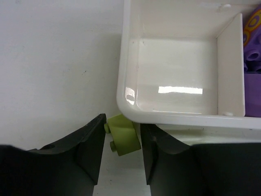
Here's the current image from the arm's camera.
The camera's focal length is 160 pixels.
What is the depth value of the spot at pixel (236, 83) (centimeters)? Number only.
12.3
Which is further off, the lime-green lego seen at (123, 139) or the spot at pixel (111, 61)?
spot at pixel (111, 61)
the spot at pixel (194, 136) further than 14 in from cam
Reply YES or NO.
NO
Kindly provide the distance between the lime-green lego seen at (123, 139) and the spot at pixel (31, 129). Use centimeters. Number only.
9.9
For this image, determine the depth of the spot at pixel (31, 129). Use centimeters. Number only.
16.0
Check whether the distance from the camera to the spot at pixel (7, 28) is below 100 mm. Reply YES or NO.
NO
